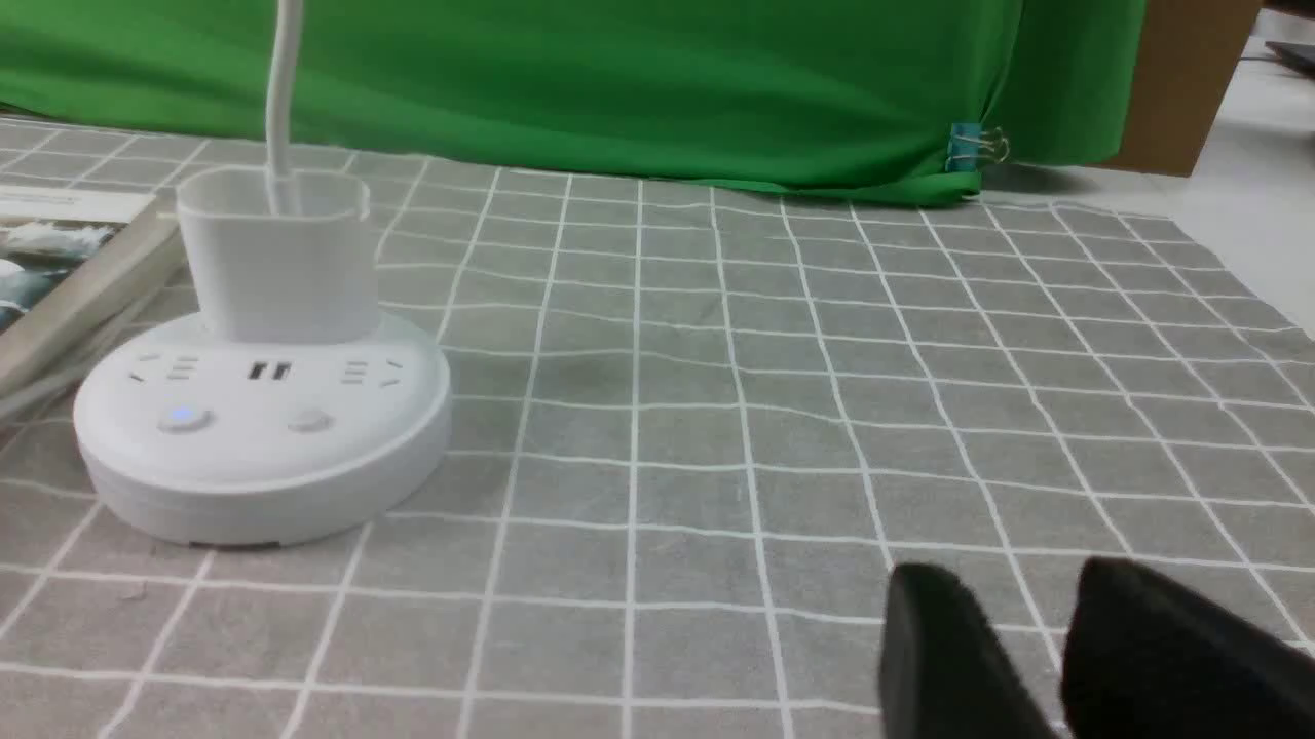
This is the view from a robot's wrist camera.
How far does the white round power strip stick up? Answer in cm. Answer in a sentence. Its top is 3.3cm up.
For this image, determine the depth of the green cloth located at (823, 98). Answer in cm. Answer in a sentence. The camera is 63.8cm from the green cloth located at (823, 98).
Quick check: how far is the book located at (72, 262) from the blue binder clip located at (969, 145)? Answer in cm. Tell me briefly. Around 53.7cm, point to point.
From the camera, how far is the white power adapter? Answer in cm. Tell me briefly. About 34.3cm.
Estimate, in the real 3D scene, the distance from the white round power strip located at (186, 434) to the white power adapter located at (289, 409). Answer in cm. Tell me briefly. Approximately 3.4cm.
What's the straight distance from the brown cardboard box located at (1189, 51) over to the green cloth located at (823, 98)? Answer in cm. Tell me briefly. 29.5cm or so.
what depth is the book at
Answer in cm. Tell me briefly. 39.8cm from the camera.
